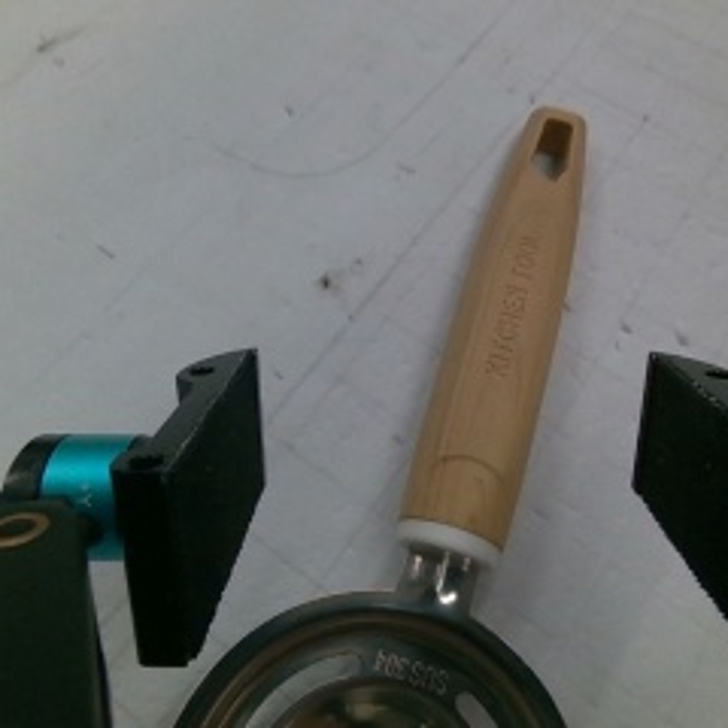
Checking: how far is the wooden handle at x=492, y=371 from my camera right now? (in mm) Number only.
134
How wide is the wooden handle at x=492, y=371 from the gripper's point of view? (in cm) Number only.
2.1
